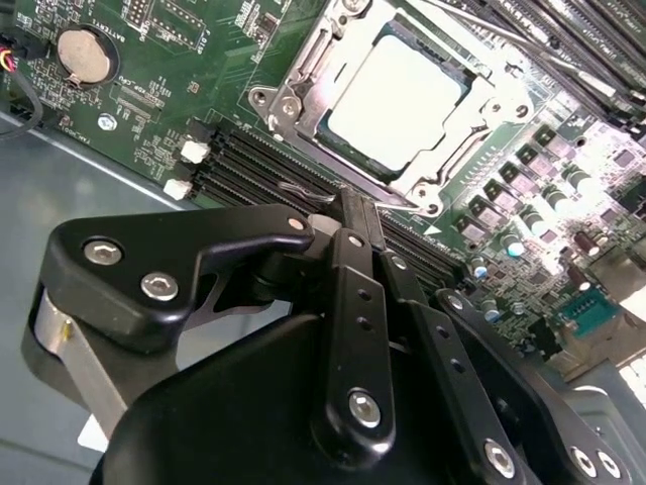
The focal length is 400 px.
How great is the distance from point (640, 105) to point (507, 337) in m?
0.14

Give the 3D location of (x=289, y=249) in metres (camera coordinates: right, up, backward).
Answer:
(-0.009, -0.002, -0.107)

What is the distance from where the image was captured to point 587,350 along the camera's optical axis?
8.30 inches

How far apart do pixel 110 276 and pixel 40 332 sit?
0.89 inches

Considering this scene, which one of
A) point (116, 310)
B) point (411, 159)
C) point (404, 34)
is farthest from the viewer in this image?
point (411, 159)

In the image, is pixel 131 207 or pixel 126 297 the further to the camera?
pixel 131 207

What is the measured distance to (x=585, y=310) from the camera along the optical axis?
215mm

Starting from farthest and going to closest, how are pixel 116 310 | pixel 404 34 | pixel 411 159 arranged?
pixel 411 159 → pixel 404 34 → pixel 116 310

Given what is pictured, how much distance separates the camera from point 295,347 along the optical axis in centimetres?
7.8

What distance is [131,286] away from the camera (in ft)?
0.23

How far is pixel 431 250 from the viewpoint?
20.2 cm

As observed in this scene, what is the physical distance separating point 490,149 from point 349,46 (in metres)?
0.08

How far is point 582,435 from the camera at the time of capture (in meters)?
0.08

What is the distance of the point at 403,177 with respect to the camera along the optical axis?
17.6 cm

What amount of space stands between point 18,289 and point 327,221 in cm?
20.5

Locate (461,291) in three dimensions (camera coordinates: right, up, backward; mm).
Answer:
(71, -26, -202)

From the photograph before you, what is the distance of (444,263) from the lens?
0.21m

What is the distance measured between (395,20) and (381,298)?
10.8 cm

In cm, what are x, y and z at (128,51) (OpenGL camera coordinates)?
(-7.7, 7.6, -16.0)

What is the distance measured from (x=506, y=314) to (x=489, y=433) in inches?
6.97

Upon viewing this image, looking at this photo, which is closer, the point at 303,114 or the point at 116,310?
the point at 116,310

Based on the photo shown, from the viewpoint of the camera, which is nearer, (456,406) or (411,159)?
(456,406)

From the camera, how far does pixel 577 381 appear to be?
208 millimetres
